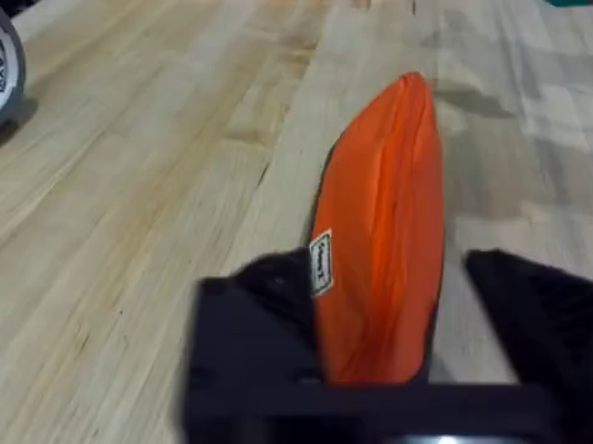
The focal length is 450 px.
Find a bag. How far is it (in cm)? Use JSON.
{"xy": [384, 234], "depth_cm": 19.9}
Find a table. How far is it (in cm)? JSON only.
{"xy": [117, 222], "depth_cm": 30.5}
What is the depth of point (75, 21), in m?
0.485
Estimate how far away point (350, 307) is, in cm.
21.2
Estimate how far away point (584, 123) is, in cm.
45.6
